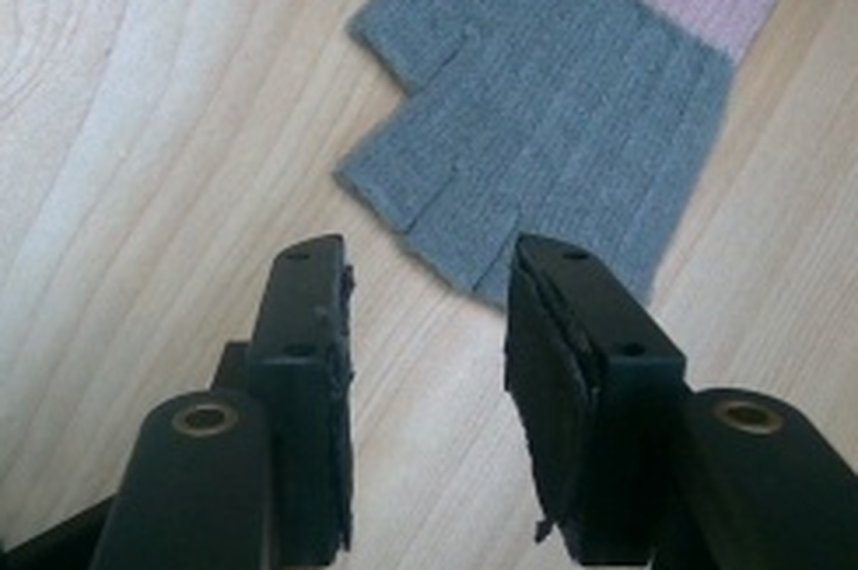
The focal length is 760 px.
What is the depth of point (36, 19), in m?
0.20
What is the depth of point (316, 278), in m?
0.10
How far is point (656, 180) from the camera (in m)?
0.22
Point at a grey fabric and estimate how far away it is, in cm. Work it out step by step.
Pixel: (551, 134)
Edge pixels: (371, 3), (672, 233)
Apparent span = sqrt((672 - 371)^2 + (233 - 3)^2) = 379 px
True span ≈ 10.9 cm
Distance = focal length * true span / apparent span = 760 * 10.9 / 379 = 21.9 cm
